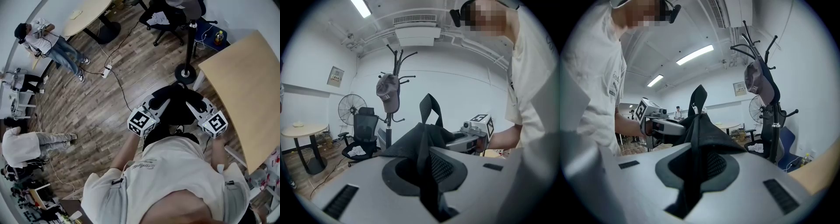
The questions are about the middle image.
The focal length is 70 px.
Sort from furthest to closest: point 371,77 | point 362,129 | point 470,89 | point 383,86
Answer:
point 371,77 → point 470,89 → point 362,129 → point 383,86

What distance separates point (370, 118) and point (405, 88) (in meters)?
1.015

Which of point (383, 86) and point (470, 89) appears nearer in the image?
point (383, 86)

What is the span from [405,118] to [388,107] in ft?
3.578

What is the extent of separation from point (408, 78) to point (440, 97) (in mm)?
911

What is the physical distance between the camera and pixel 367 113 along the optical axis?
3.910 feet

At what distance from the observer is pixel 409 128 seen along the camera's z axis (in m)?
1.499

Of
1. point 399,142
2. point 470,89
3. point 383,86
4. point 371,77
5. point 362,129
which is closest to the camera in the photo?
point 399,142

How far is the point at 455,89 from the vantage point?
1405mm

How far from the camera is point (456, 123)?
1.425 metres

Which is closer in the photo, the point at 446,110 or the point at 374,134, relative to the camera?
the point at 374,134

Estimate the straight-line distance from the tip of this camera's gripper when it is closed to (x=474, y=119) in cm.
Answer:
21.8

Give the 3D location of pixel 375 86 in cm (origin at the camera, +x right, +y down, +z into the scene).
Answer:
(-126.7, -74.2, 156.5)

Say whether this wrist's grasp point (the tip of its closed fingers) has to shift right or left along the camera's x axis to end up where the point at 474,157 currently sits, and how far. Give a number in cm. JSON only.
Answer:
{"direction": "right", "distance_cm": 5.0}

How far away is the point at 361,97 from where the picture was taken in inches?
54.77

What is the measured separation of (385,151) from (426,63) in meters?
1.894

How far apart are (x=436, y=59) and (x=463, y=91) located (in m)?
1.074

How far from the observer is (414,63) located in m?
1.469

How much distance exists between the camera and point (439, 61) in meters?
1.408

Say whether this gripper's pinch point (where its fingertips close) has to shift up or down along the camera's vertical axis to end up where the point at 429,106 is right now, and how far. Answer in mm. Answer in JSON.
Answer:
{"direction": "up", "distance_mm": 67}

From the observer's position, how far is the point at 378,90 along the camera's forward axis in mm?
369

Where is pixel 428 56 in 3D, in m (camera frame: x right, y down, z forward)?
(0.202, -1.469, 1.425)

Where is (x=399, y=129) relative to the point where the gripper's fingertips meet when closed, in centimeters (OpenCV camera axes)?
(-51.6, 34.3, 140.8)

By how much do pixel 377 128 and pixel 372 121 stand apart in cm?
44.5

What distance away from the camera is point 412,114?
1.490 m

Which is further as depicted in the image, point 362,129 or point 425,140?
point 362,129

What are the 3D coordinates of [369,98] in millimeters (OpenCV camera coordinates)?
(-1444, -403, 1581)
